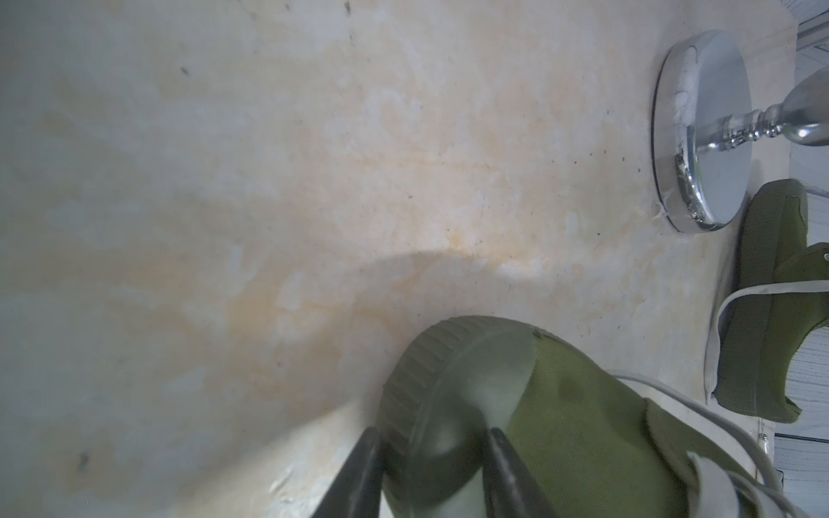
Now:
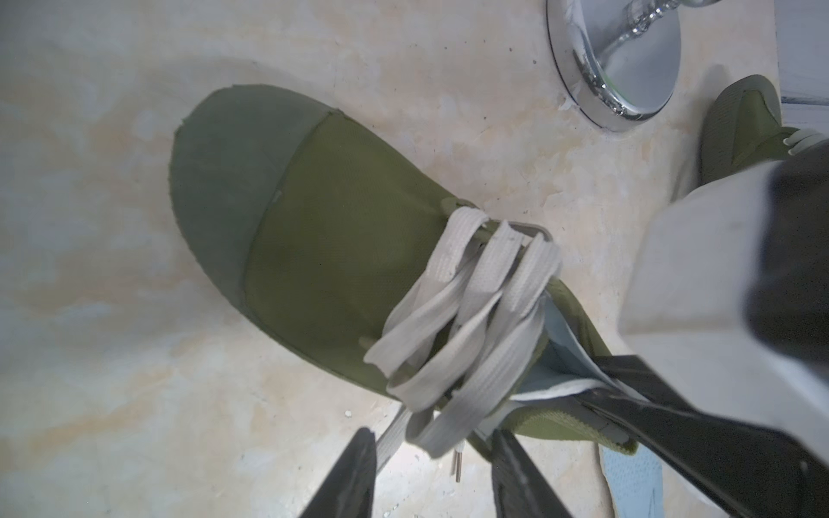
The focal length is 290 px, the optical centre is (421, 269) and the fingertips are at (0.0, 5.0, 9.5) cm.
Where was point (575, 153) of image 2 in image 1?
[658, 259]
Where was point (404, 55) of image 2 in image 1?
[542, 173]
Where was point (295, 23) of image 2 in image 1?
[452, 146]
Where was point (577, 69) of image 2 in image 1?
[676, 180]
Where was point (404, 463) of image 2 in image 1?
out of view
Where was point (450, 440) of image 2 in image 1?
out of view
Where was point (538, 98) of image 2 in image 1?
[638, 208]
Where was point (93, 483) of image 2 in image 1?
out of view
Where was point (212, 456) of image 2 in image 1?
out of view
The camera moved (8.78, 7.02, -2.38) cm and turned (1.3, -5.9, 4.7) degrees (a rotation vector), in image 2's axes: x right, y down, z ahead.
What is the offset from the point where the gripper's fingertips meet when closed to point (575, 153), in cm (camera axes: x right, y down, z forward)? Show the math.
Match in image 1: (658, 259)
Lens distortion: small
Without the rotation = (658, 259) rotated by (-1.3, 5.9, -4.7) degrees = (711, 242)
Shift in x = 711 − 575 = 136 px
Pixels from centre = 711 − 421 = 290 px
Depth = (focal length × move right − pixels from centre × move ahead) ÷ shift = (290 × 8.78 − 290 × (-2.38)) ÷ 136 = (2546.2 − (-690.2)) ÷ 136 = 3236.4 ÷ 136 = 23.8 cm
Right of the camera ≈ 12.6 cm
Down from the camera ≈ -9.0 cm
From the fingertips = (right, down, depth) − fingertips = (12.6, -9.0, 23.8) − (0.0, 5.0, 9.5) = (12.6, -14.0, 14.3) cm
Between the fingers? no
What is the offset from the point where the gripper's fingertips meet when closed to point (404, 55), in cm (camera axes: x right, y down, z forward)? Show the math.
Match in image 1: (542, 173)
Lens distortion: small
Without the rotation = (542, 173) rotated by (-1.3, 5.9, -4.7) degrees = (569, 165)
Shift in x = 569 − 404 = 165 px
Pixels from centre = 569 − 421 = 148 px
Depth = (focal length × move right − pixels from centre × move ahead) ÷ shift = (290 × 8.78 − 148 × (-2.38)) ÷ 165 = (2546.2 − (-352.24)) ÷ 165 = 2898.44 ÷ 165 = 17.6 cm
Right of the camera ≈ -1.0 cm
Down from the camera ≈ -12.2 cm
From the fingertips = (right, down, depth) − fingertips = (-1.0, -12.2, 17.6) − (0.0, 5.0, 9.5) = (-1.0, -17.2, 8.1) cm
Between the fingers? no
